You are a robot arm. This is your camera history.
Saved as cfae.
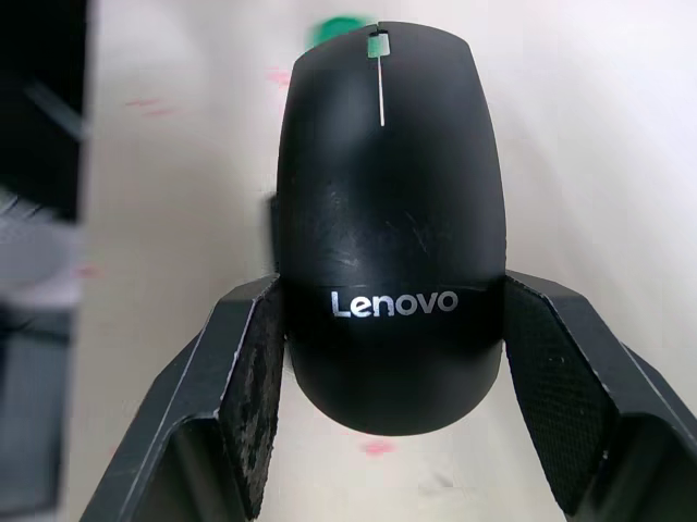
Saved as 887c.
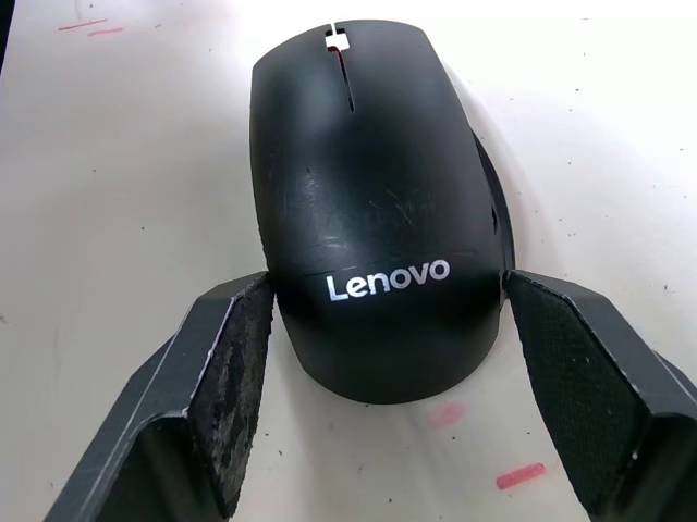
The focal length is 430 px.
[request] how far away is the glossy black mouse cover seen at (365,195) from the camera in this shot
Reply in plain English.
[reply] About 9.8cm from the camera.
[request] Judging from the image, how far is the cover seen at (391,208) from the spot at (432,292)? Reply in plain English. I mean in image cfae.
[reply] Roughly 1.9cm in a straight line.
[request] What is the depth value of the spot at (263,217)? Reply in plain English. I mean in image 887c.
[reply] It's roughly 10.9cm from the lens.
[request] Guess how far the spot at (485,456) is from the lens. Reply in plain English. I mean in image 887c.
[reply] 9.0cm or so.
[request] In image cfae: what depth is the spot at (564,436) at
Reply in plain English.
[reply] 6.5cm from the camera.
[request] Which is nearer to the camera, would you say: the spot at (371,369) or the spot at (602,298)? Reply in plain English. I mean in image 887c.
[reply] I'd say the spot at (602,298).
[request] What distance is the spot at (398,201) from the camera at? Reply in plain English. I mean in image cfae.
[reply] It's about 8.8cm away.
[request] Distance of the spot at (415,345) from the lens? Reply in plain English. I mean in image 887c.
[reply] 9.6cm or so.
